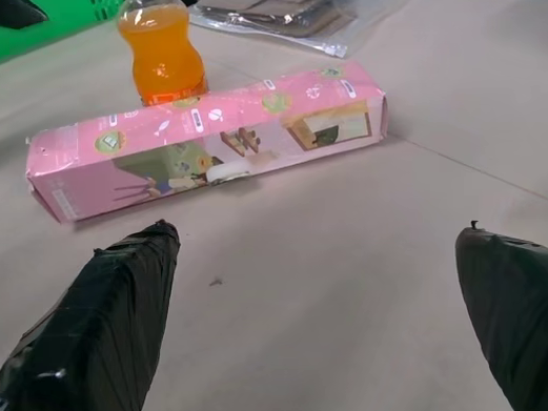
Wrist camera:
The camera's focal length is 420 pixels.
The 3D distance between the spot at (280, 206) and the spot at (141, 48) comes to 15.9 cm.
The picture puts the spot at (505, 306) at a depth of 7.7 cm.
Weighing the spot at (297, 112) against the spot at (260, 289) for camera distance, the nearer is the spot at (260, 289).
